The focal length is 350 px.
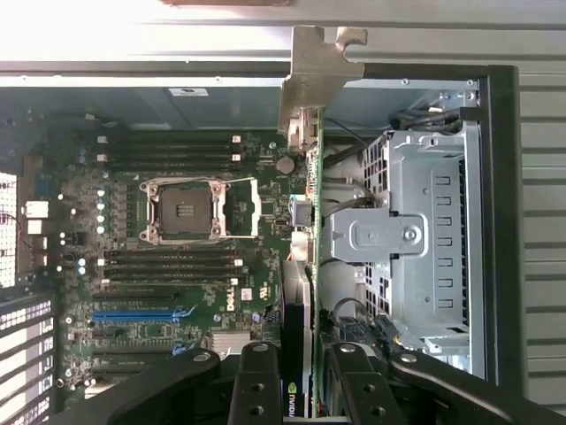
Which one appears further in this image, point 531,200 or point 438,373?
point 531,200

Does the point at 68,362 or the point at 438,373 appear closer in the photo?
the point at 438,373

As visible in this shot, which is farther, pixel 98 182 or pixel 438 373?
pixel 98 182

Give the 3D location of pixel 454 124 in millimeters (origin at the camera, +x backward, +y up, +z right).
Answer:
(-286, 76, 142)

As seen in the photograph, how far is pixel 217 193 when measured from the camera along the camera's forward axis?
39.3 centimetres

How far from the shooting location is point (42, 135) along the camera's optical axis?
0.355 metres

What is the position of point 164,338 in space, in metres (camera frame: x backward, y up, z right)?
(-0.388, -0.137, -0.132)

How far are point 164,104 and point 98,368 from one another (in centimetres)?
29.6

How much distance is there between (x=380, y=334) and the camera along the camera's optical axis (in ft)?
1.010

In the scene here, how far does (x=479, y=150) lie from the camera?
0.848 ft

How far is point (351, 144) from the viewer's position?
41.4 cm

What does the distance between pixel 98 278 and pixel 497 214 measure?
39.5cm

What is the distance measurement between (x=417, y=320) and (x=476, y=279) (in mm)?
83

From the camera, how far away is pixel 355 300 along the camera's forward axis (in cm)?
38.4

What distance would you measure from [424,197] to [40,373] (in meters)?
0.426

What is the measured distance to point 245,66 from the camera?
0.822 ft

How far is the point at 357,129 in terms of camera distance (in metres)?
0.390
